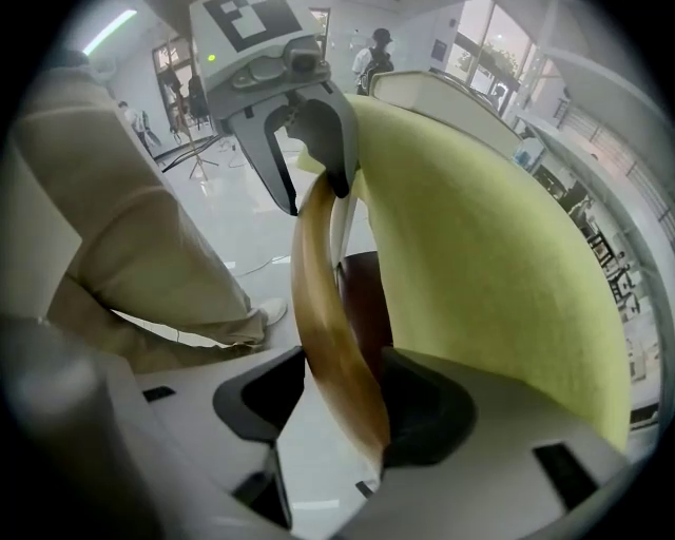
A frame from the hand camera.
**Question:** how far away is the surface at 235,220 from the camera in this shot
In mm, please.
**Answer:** Approx. 1175 mm

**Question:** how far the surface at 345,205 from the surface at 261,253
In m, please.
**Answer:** Approx. 0.841 m

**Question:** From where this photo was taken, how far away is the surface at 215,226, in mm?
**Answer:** Approx. 1138 mm

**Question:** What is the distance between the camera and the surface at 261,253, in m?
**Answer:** Approx. 1.030 m

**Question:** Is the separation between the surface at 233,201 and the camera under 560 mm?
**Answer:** No

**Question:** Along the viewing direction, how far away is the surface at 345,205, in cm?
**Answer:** Approx. 40.3 cm

